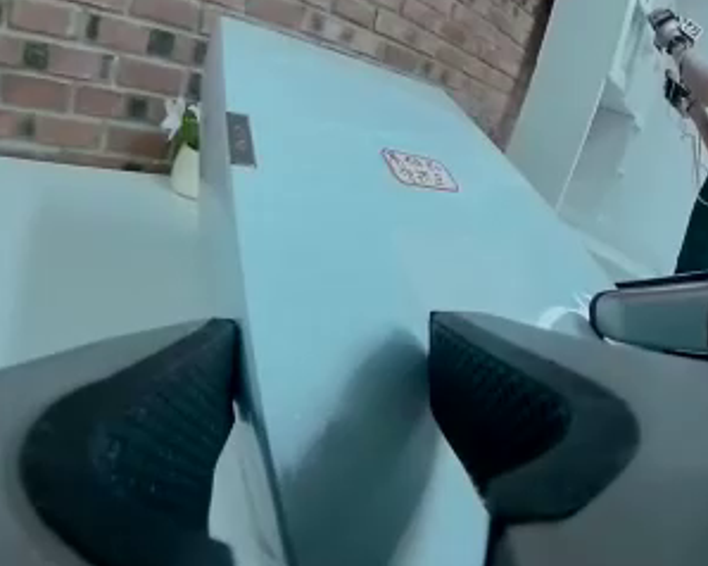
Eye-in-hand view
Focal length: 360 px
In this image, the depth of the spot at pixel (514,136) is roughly 108 cm.
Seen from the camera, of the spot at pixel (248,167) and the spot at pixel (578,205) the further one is the spot at pixel (578,205).
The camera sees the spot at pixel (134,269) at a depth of 36 cm.
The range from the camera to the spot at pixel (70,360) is 6 cm.
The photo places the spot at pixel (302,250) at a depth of 11 cm.
